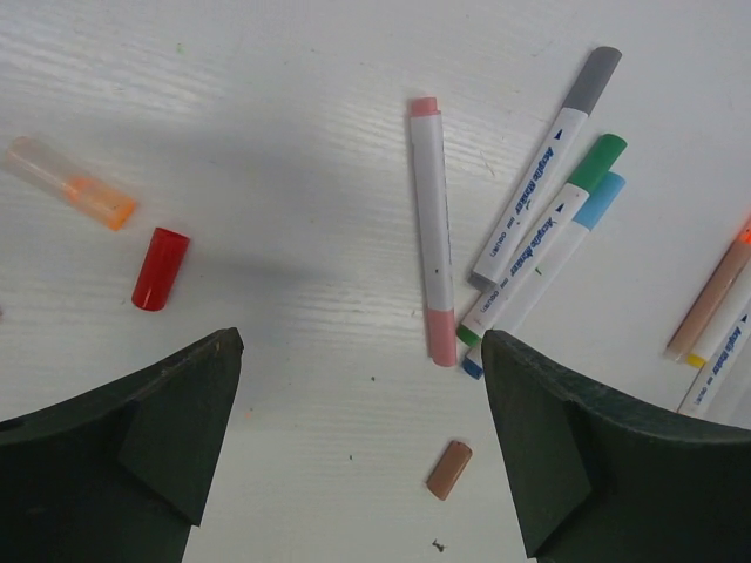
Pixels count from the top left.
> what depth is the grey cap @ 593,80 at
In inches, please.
8.1 inches
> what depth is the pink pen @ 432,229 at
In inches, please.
8.1 inches
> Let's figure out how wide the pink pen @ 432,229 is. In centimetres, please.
1.3 centimetres
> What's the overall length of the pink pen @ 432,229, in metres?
0.122 metres
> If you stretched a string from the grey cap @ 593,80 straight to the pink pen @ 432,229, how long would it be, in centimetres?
9.9 centimetres
